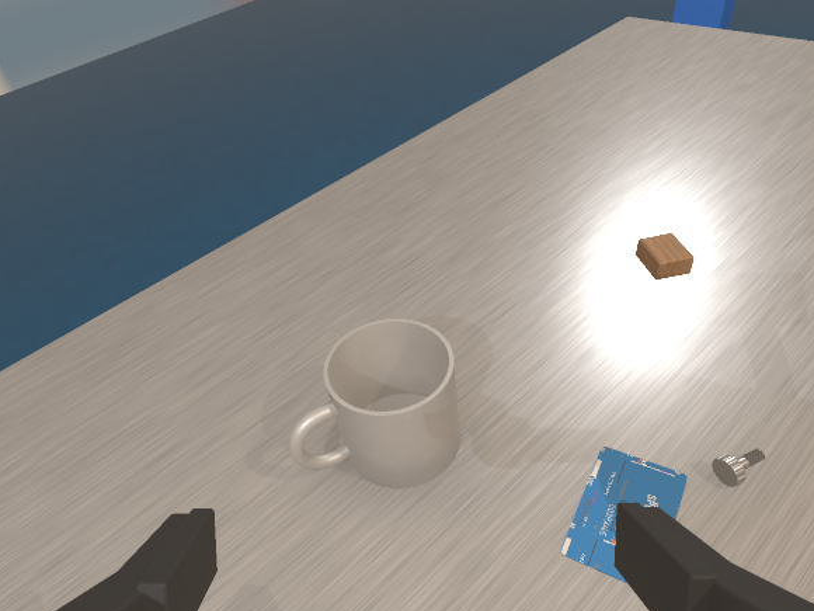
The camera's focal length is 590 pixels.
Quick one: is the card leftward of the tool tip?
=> Nope.
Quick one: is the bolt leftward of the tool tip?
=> Nope.
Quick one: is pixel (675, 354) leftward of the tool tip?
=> Nope.
